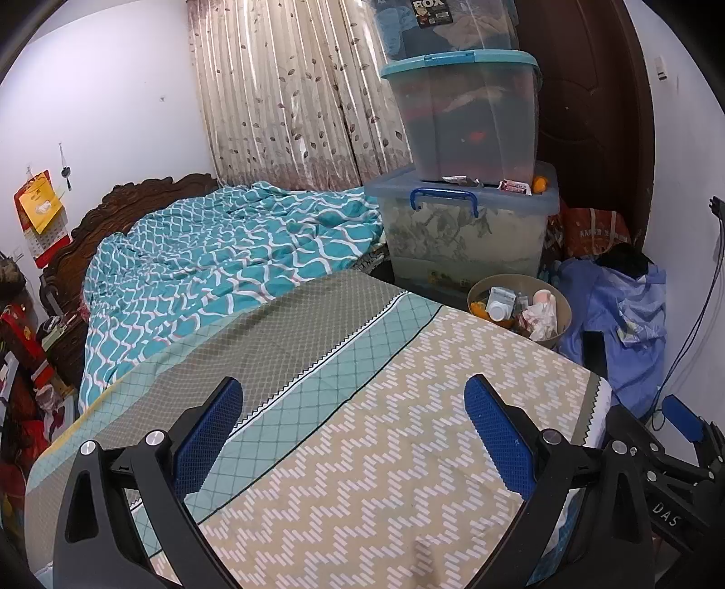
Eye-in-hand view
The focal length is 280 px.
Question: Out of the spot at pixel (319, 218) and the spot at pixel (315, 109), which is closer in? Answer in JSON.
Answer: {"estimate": "spot at pixel (319, 218)"}

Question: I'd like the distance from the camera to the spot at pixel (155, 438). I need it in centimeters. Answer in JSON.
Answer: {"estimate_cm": 6.1}

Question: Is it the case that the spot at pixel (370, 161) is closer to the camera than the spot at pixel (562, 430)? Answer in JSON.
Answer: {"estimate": false}

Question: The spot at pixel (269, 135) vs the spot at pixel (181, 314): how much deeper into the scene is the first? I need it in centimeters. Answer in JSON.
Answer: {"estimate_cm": 88.0}

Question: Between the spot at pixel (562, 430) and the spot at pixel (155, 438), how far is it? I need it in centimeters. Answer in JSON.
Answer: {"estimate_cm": 37.4}

